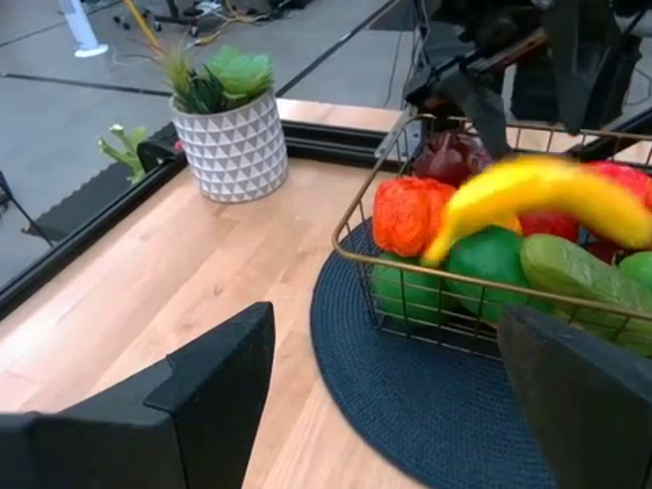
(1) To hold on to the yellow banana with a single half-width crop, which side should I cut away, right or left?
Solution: left
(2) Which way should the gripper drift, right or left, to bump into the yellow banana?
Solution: right
